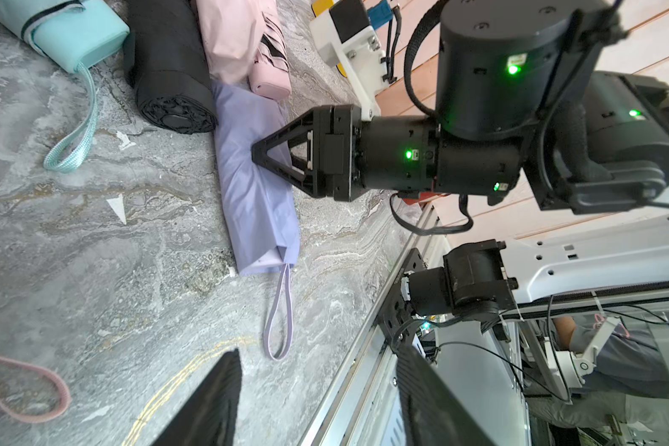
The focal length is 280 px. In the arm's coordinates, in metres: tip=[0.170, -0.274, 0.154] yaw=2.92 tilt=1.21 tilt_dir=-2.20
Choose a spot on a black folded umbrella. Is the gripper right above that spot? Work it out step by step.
Black folded umbrella: pixel (167, 47)
Going straight down, the gripper lands at: (155, 374)
Offset right in the image ≈ -0.066 m, ignoring height (the point only appears right of the landing spot because of the viewpoint)
Offset up in the image ≈ 0.199 m
Image right, in the arm's axes = (cos(yaw), sin(yaw)) = (cos(2.92), sin(2.92)) = (-0.976, 0.220)
Image up, in the arm's axes = (-sin(yaw), cos(yaw)) = (-0.220, -0.976)
Move = offset right × image right + offset up × image up = -0.066 × (-0.976, 0.220) + 0.199 × (-0.220, -0.976) = (0.021, -0.209) m
Goal = tip + move = (0.170, -0.274) + (0.021, -0.209) = (0.191, -0.483) m
Length of the move = √(0.021² + (-0.209)²) = 0.210 m
Lined up (within 0.02 m)? 0.210 ≥ 0.02, so no
